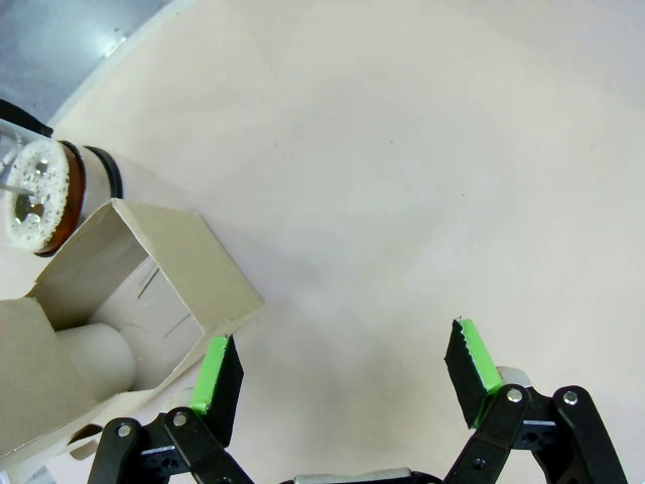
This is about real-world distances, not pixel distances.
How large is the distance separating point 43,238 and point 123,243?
0.188 ft

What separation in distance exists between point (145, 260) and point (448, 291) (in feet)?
0.721

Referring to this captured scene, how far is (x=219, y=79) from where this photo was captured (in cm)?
25.6

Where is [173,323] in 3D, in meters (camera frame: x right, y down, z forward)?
(-0.110, 0.056, 0.251)

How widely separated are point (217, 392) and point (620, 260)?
0.277 metres

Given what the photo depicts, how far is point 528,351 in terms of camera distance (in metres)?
0.217

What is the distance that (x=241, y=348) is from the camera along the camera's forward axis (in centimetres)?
24.4

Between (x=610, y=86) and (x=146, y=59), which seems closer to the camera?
(x=610, y=86)

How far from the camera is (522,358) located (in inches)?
8.55

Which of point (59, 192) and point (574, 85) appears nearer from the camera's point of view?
point (59, 192)

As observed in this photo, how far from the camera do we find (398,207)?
0.767ft

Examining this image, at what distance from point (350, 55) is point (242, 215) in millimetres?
140

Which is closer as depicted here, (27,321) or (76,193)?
(27,321)

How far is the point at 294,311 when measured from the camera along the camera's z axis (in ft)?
0.788

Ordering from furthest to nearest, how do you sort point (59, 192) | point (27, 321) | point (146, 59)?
point (146, 59)
point (59, 192)
point (27, 321)

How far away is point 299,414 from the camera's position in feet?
0.775

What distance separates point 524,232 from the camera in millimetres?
221

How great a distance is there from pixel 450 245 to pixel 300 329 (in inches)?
4.45

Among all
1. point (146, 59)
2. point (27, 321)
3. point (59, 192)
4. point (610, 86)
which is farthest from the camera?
point (146, 59)

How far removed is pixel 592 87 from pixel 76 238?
375 mm

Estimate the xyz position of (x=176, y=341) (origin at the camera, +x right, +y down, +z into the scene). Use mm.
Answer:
(-108, 70, 251)

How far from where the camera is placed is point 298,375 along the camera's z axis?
238 mm

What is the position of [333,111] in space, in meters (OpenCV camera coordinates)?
(0.007, -0.094, 0.243)
